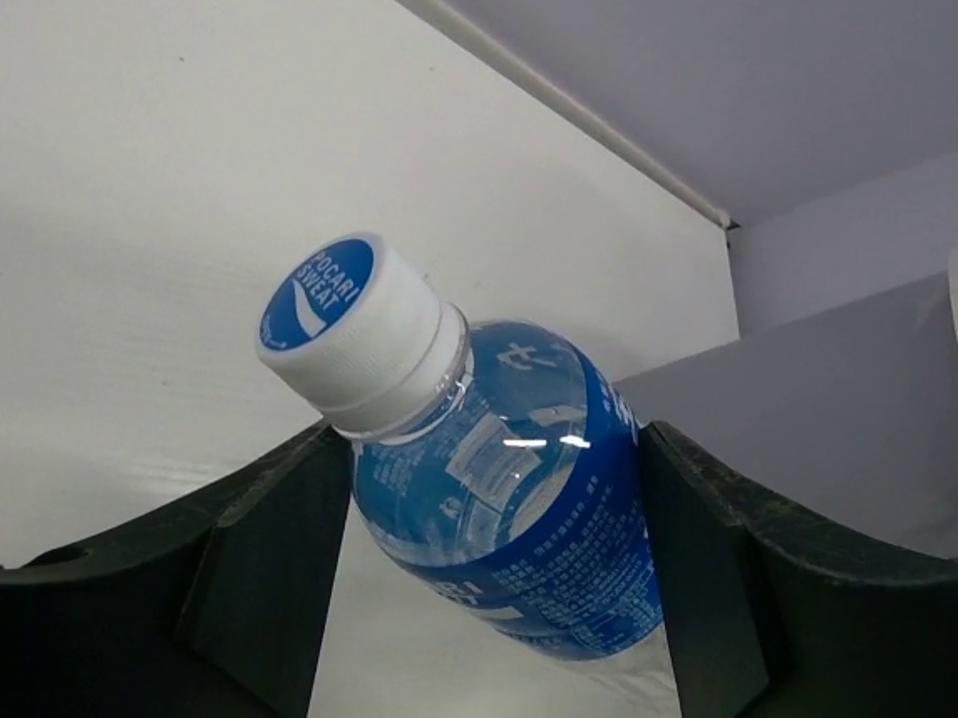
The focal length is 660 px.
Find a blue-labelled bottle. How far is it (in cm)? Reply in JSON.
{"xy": [491, 437], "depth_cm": 12.2}
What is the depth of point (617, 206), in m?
0.581
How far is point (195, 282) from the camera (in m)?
0.283
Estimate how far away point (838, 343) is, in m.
0.352
